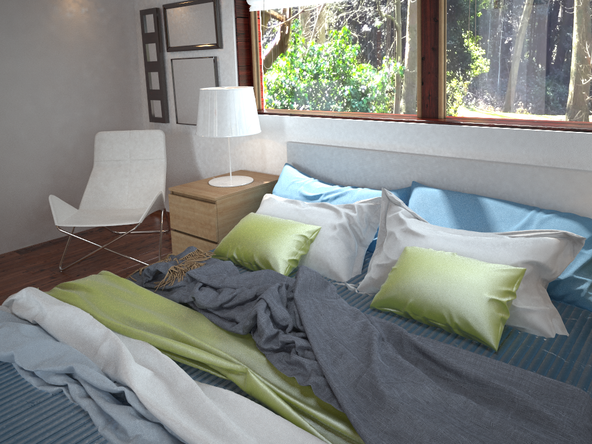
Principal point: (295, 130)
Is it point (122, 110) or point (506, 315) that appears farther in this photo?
point (122, 110)

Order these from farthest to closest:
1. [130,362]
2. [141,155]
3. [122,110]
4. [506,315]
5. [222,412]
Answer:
[122,110] > [141,155] > [506,315] > [130,362] > [222,412]

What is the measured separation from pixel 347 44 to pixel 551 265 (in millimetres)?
1661

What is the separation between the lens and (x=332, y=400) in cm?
125

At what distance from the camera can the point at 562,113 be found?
230cm

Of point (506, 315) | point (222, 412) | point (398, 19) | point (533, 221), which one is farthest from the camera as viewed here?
point (398, 19)

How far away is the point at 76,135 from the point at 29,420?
2.75 meters

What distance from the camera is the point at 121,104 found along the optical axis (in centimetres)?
411

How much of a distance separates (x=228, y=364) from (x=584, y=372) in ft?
3.46

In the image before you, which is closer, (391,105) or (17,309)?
(17,309)

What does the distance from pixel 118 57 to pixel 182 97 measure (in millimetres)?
710

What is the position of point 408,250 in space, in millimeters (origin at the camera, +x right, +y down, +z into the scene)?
(440, 467, 1972)

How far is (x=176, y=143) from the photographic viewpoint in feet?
13.2

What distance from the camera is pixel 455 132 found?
2.50 metres

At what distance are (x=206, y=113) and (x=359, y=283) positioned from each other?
1.36 metres

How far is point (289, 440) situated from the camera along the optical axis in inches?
47.0

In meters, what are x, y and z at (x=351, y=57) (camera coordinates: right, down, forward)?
(0.33, -0.43, 3.01)

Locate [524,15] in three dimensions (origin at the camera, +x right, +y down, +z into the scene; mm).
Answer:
(1068, -535, 2356)

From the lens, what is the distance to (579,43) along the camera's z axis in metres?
2.22

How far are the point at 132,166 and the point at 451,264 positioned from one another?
98.1 inches

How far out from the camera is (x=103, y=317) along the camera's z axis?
175 centimetres

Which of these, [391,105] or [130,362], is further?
[391,105]

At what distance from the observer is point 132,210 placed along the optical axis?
345 cm
